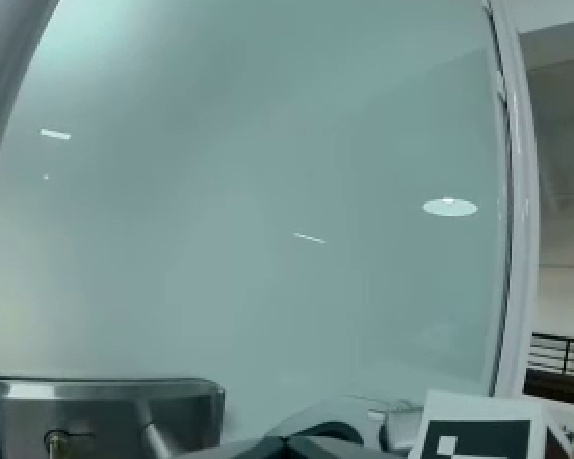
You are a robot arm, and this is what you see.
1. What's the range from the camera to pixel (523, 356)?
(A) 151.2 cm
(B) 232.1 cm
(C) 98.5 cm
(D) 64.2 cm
(D)
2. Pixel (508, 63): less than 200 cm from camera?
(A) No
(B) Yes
(B)
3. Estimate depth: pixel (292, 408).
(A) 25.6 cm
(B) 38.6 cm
(A)
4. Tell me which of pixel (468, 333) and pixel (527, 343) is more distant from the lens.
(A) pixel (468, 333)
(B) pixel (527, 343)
(B)
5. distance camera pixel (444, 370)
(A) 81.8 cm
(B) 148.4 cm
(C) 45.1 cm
(C)
